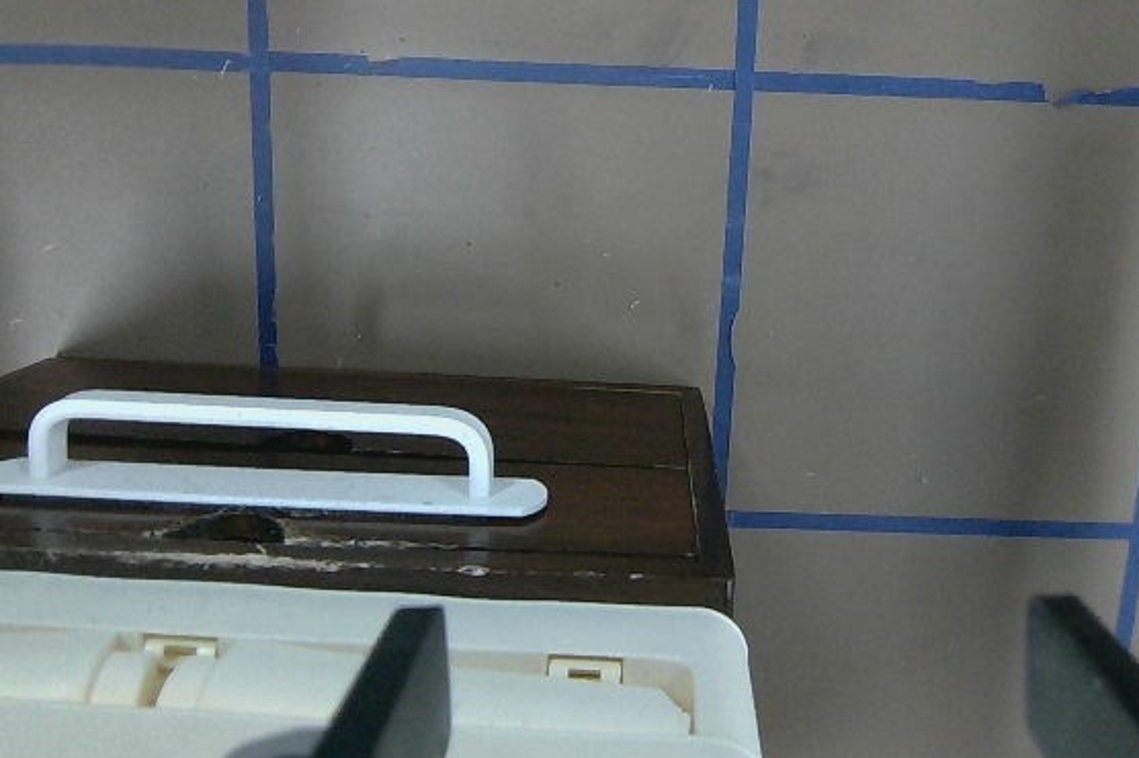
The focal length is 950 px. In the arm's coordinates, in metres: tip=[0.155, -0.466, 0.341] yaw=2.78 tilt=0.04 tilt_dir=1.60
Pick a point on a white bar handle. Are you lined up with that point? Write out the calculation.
White bar handle: at (97, 404)
Spot straight below the gripper: (678, 295)
Gap right in the picture ≈ -0.210 m
Gap up in the picture ≈ -0.007 m
Picture right, in the arm's axes = (cos(yaw), sin(yaw)) = (cos(2.78), sin(2.78)) = (-0.935, 0.354)
Picture up, in the arm's axes = (-sin(yaw), cos(yaw)) = (-0.354, -0.935)
Move = gap right × picture right + gap up × picture up = -0.210 × (-0.935, 0.354) + (-0.007) × (-0.354, -0.935) = (0.199, -0.068) m
Target = tip + move = (0.155, -0.466) + (0.199, -0.068) = (0.354, -0.534) m
Length of the move = √(0.199² + (-0.068)²) = 0.210 m
Lined up (within 0.02 m)? 0.210 ≥ 0.02, so no
